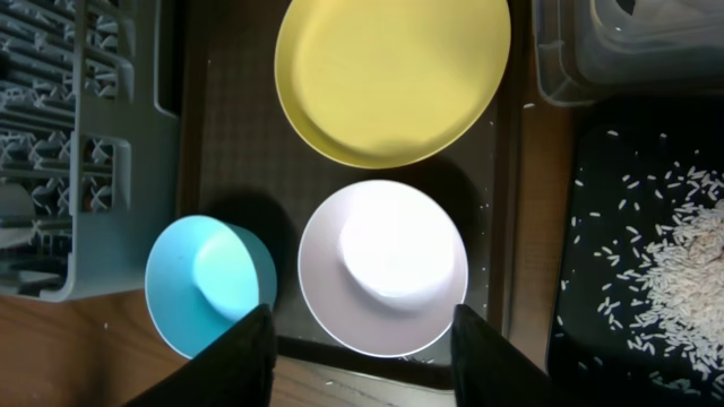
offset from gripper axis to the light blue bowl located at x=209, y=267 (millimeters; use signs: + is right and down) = [-144, 132]
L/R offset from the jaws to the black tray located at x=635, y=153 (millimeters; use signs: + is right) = 180
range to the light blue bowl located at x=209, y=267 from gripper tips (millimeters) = 295
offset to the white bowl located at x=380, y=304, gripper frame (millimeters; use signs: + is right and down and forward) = [16, 126, 162]
